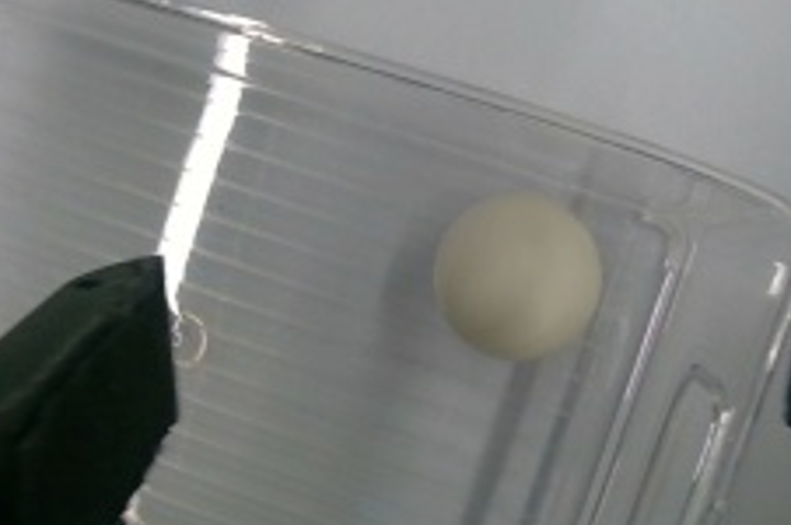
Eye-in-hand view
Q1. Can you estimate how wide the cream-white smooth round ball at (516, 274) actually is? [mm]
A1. My estimate is 39mm.

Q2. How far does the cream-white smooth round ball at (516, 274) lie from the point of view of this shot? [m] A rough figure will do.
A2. I'd estimate 0.17m.

